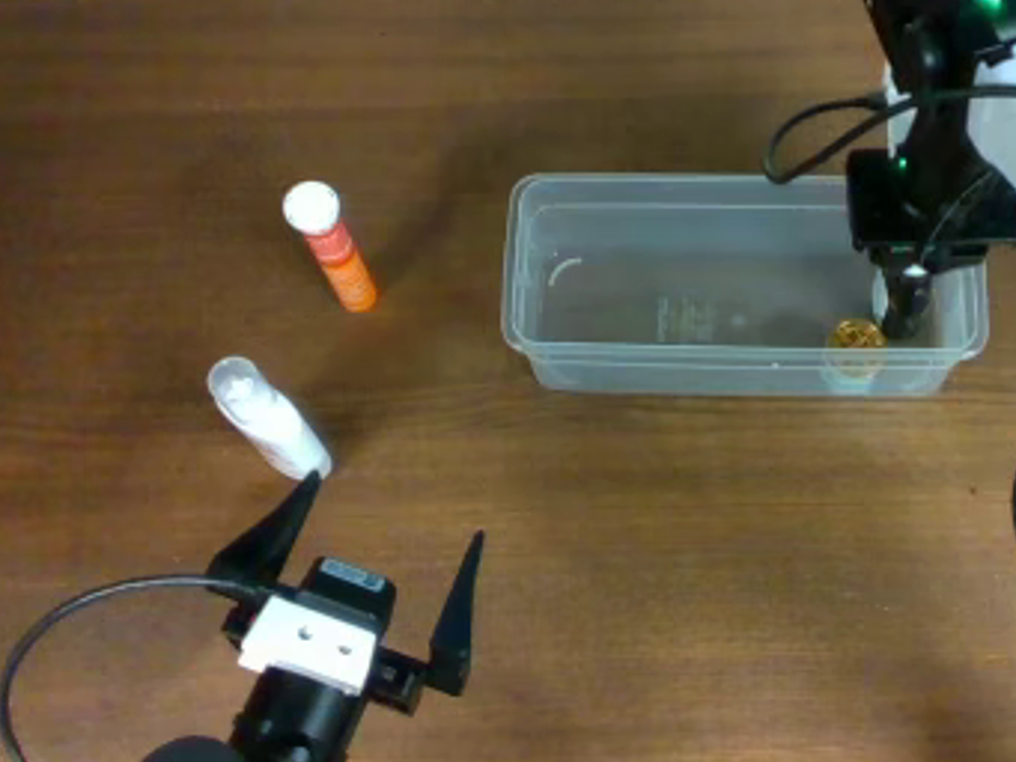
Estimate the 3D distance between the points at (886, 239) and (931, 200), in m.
0.039
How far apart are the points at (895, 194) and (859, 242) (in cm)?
3.5
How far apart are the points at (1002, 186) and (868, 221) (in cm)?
8.7
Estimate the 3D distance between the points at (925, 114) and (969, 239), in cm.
13.4
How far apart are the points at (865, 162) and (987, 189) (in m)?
0.085
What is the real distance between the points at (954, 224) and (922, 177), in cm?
4.7
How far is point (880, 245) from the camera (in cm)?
80.6
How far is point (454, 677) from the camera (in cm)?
71.1
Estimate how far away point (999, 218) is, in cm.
80.7
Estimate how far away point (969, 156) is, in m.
0.720
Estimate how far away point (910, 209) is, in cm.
79.2
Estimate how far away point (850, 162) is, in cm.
81.7
